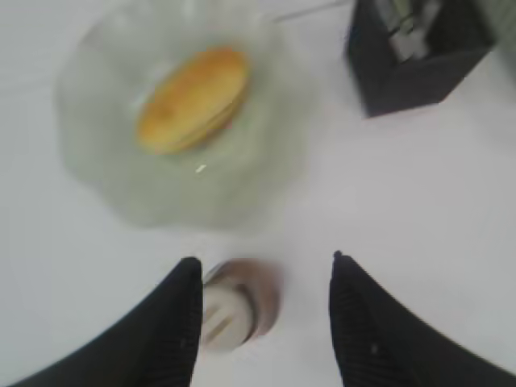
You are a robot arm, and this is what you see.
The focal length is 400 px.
To centre the pen holder at (x=393, y=86) in view, should the wrist camera pan right or left? Answer: right
Turning the image 90 degrees clockwise, in which half would the pen holder at (x=393, y=86) land, bottom or top? Answer: bottom
